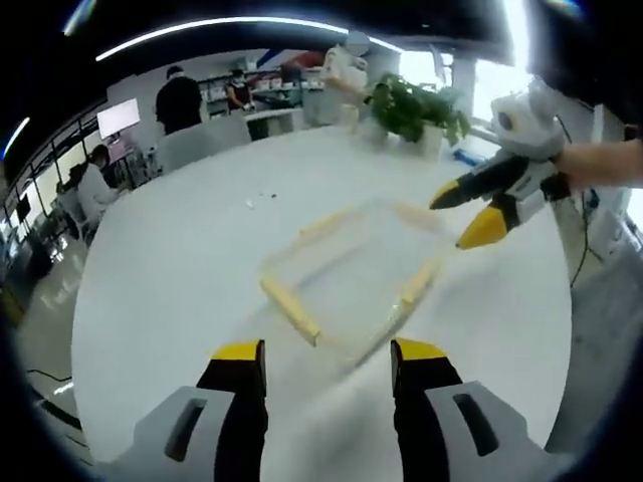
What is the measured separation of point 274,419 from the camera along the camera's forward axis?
0.125m

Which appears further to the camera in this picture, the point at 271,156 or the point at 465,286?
the point at 271,156

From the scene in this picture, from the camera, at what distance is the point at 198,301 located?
0.216 m

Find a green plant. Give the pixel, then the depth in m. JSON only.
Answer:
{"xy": [412, 108], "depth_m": 0.532}

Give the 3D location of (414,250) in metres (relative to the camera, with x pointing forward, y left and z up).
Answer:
(0.278, -0.121, -0.012)

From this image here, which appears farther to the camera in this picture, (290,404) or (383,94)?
(383,94)

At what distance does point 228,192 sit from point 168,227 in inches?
6.36

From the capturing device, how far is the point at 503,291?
207 millimetres

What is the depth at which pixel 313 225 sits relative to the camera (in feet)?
1.041

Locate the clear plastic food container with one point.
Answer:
(350, 272)

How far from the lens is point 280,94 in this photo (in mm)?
3928

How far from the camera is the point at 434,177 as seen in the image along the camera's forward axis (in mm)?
490

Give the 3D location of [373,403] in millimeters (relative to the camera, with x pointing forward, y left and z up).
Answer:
(136, -38, -133)

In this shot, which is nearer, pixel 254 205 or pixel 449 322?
pixel 449 322

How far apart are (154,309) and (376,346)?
0.274 metres

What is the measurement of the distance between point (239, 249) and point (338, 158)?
1.400 ft

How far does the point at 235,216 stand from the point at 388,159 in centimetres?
46.6

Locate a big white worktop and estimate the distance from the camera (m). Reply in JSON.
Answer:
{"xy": [180, 270], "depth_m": 0.255}

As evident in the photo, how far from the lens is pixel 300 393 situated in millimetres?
146

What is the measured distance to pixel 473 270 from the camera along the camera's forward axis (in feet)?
0.790
